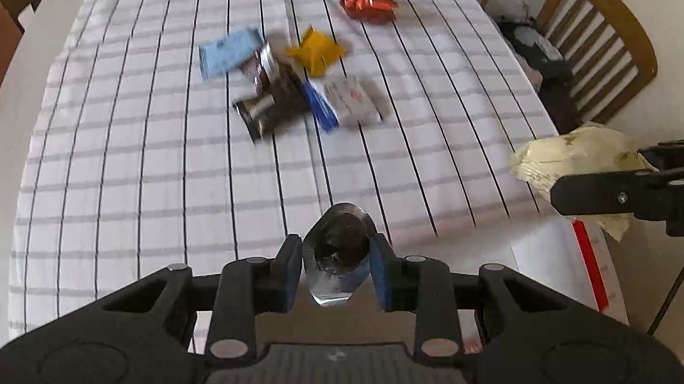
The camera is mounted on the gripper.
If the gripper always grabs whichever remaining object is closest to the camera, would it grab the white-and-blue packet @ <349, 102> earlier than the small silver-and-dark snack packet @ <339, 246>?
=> No.
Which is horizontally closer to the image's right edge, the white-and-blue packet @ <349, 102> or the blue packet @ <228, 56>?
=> The white-and-blue packet.
